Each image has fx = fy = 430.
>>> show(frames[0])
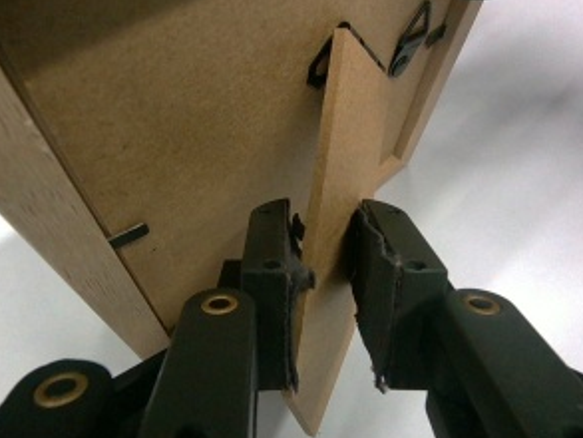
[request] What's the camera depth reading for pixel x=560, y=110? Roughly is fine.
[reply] 20cm
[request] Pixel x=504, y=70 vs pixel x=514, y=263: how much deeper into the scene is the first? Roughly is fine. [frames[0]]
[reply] 5cm
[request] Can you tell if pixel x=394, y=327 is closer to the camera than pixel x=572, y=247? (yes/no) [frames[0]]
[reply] yes
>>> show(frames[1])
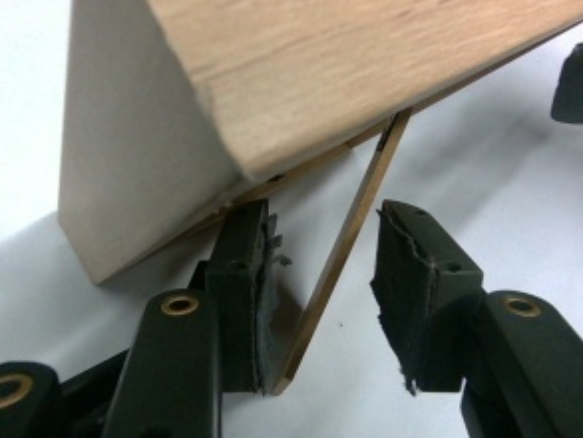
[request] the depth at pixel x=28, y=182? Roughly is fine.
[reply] 15cm
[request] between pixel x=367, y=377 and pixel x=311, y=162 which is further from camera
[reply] pixel x=311, y=162
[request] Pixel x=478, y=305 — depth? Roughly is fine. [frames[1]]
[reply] 6cm
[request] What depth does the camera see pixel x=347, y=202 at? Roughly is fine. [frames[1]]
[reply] 18cm
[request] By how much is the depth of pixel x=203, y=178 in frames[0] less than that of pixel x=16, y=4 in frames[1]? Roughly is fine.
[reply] 10cm
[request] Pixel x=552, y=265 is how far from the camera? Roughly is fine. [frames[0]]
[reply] 16cm
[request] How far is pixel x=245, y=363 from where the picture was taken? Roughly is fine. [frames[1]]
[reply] 7cm
